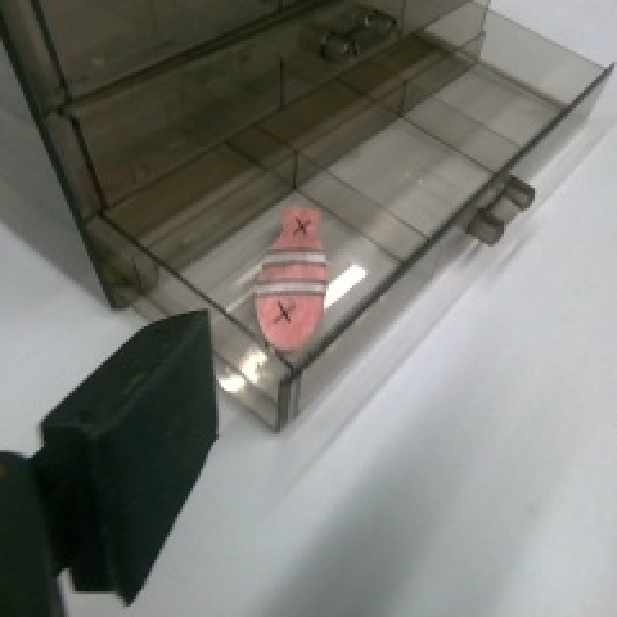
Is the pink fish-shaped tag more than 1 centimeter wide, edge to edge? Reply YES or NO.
YES
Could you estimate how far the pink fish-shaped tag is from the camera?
18.7 centimeters
